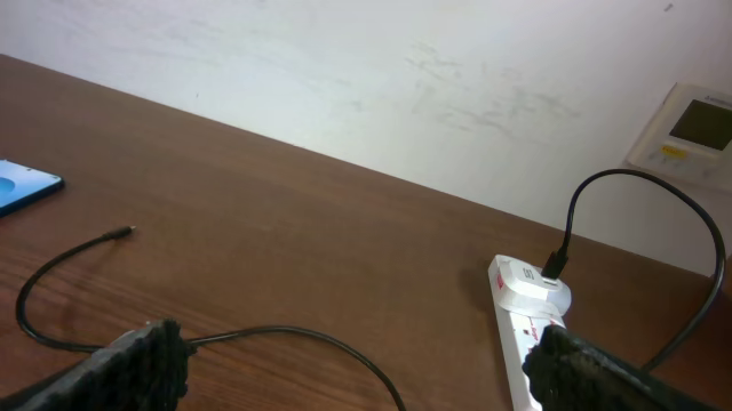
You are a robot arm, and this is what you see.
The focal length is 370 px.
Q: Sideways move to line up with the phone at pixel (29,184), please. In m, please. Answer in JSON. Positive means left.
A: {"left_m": 0.328}
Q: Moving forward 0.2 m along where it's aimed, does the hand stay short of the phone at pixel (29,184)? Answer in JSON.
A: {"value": true}
